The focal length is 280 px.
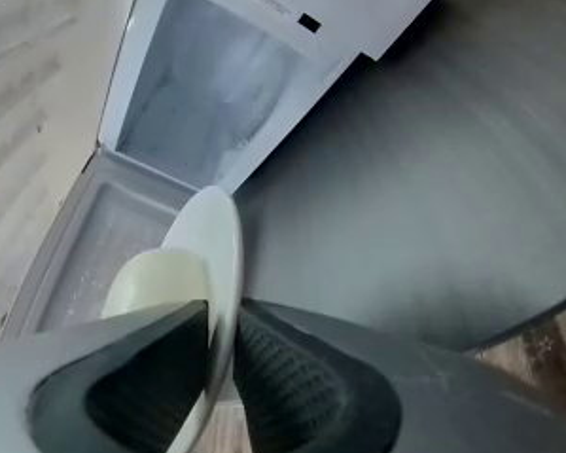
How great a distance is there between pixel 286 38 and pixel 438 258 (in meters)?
0.244

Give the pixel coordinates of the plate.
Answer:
(216, 247)

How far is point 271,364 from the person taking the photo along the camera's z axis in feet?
0.309

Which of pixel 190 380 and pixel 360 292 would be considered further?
pixel 360 292

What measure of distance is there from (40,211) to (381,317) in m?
6.236

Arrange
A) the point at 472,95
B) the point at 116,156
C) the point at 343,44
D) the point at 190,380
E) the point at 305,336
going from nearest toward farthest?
the point at 305,336, the point at 190,380, the point at 472,95, the point at 343,44, the point at 116,156

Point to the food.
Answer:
[146, 287]

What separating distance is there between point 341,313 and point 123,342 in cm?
18.1

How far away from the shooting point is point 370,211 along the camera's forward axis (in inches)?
9.24

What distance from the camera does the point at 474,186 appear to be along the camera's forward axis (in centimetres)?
16.5

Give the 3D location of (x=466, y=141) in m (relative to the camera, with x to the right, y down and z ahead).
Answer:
(0.124, -0.050, 0.175)

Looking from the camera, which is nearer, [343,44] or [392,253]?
[392,253]

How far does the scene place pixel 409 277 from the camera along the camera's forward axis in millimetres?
187

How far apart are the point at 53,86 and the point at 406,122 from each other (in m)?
5.640

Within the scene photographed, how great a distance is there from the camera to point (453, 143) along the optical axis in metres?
0.184

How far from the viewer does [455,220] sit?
171mm

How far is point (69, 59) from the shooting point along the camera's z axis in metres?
3.374

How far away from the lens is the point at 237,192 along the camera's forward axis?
0.505 m

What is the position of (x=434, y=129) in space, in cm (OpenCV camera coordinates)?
(11.5, -6.6, 20.0)
